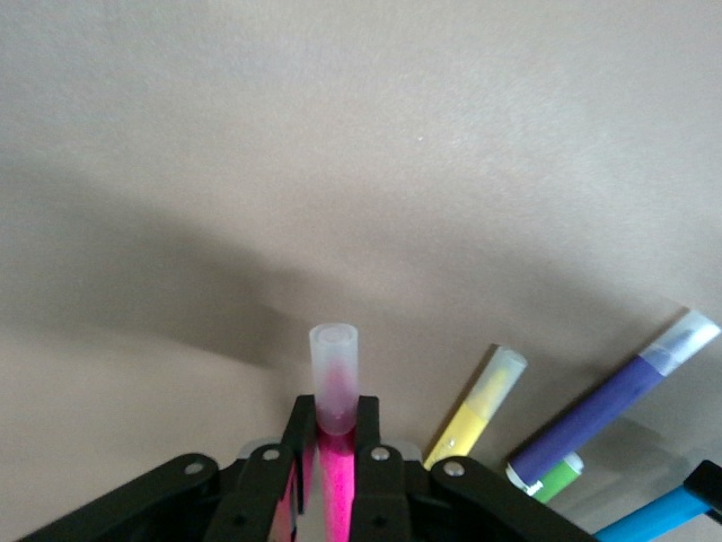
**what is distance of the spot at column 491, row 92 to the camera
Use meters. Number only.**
0.167

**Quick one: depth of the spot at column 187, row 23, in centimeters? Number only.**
14.5

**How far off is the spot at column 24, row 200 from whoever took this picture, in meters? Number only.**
0.162

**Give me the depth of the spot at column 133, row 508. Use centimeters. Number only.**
9.5

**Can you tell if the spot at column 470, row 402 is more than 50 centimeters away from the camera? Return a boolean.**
False

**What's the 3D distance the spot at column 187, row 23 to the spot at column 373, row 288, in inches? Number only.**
4.7

